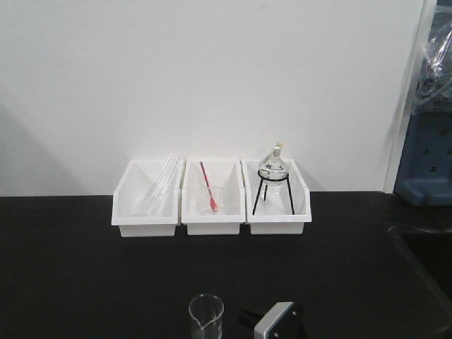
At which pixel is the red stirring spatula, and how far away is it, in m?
(214, 207), 0.955 m
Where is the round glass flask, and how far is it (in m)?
(273, 170), 0.926 m
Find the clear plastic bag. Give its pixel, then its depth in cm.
(433, 90), 86.1 cm
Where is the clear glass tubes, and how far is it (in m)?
(147, 205), 0.975 m
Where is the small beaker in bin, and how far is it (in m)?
(219, 196), 0.994 m
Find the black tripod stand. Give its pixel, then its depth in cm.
(262, 180), 101.7 cm
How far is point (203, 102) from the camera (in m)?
0.946
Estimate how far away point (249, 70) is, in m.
0.917
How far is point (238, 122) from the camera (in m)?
0.969
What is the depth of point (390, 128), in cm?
99.8
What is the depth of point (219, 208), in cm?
95.7
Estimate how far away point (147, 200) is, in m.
1.005
